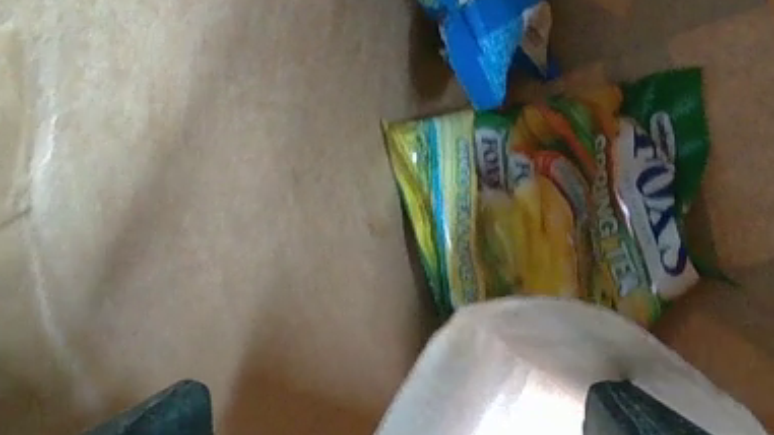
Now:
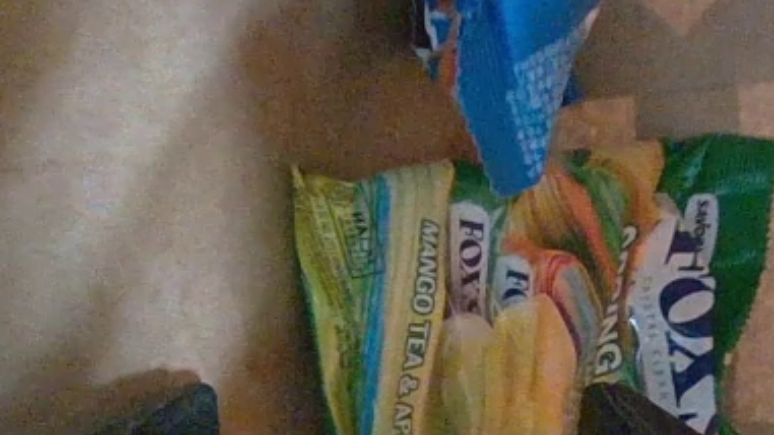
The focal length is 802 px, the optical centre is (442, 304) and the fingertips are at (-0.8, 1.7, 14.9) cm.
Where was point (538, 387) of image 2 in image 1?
[547, 231]
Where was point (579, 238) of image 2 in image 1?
[562, 143]
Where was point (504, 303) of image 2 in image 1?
[517, 183]
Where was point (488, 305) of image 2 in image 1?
[507, 185]
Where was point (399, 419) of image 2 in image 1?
[460, 250]
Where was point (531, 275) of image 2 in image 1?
[531, 165]
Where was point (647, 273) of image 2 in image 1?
[623, 167]
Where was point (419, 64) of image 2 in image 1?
[442, 57]
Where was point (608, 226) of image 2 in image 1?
[581, 134]
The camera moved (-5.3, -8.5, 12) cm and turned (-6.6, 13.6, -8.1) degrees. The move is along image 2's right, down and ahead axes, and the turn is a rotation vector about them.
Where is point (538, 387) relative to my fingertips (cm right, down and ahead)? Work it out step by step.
Same point in image 1: (547, 231)
Lens distortion: small
Corrected for the turn = (547, 231) rotated by (6.6, -13.6, 8.1) degrees = (372, 139)
Parallax in y = 139 - 387 = -248 px
Pixels from centre = 139 - 304 = -165 px
Depth = (focal length · move down - pixels from centre · move ahead) / parallax = (802 · (-8.5) - (-165) · 12) / (-248) = (-6817 - (-1980)) / (-248) = -4837 / (-248) = 19.5 cm
Right of the camera = (x - centre x) · depth / focal length = (538 - 442) · 19.5 / 802 = 2.3 cm
Down from the camera = (y - centre y) · depth / focal length = (387 - 304) · 19.5 / 802 = 2.0 cm
Offset = (right, down, depth) - fingertips = (2.3, 2.0, 19.5) - (-0.8, 1.7, 14.9) = (3.1, 0.3, 4.6) cm
Between the fingers? no
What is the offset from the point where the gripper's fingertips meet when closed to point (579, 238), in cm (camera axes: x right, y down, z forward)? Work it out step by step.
Same point in image 1: (562, 143)
Lens distortion: small
Corrected for the turn = (562, 143) rotated by (6.6, -13.6, 8.1) degrees = (400, 52)
Parallax in y = 52 - 238 = -186 px
Pixels from centre = 52 - 304 = -252 px
Depth = (focal length · move down - pixels from centre · move ahead) / parallax = (802 · (-8.5) - (-252) · 12) / (-186) = (-6817 - (-3024)) / (-186) = -3793 / (-186) = 20.4 cm
Right of the camera = (x - centre x) · depth / focal length = (579 - 442) · 20.4 / 802 = 3.5 cm
Down from the camera = (y - centre y) · depth / focal length = (238 - 304) · 20.4 / 802 = -1.7 cm
Offset = (right, down, depth) - fingertips = (3.5, -1.7, 20.4) - (-0.8, 1.7, 14.9) = (4.3, -3.4, 5.5) cm
Between the fingers? no
